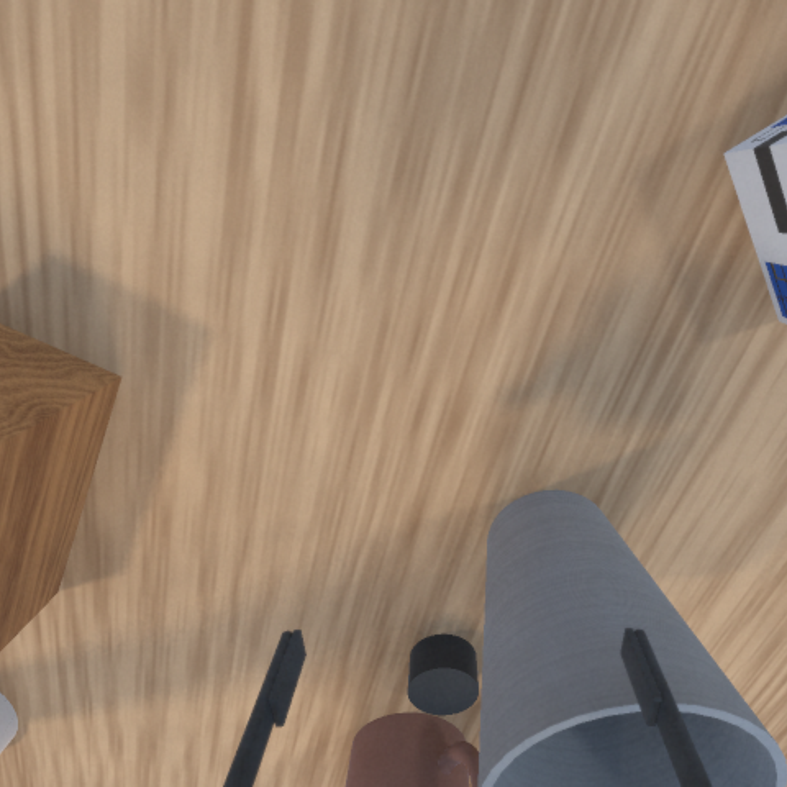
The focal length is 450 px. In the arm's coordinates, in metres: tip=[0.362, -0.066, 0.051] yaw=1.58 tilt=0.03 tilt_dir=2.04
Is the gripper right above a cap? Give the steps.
Cap: at (443, 674)
Going straight down, the gripper lands at: (452, 446)
Error right in the picture ≈ -0.008 m
Error up in the picture ≈ -0.128 m
Picture right, in the arm's axes = (cos(yaw), sin(yaw)) = (cos(1.58), sin(1.58)) = (-0.009, 1.000)
Picture up, in the arm's axes = (-sin(yaw), cos(yaw)) = (-1.000, -0.009)
Move = error right × picture right + error up × picture up = -0.008 × (-0.009, 1.000) + (-0.128) × (-1.000, -0.009) = (0.128, -0.007) m
Goal = tip + move = (0.362, -0.066) + (0.128, -0.007) = (0.490, -0.073) m
Distance to move = √(0.128² + (-0.007)²) = 0.128 m
Lined up (within 0.02 m)? 0.128 ≥ 0.02, so no
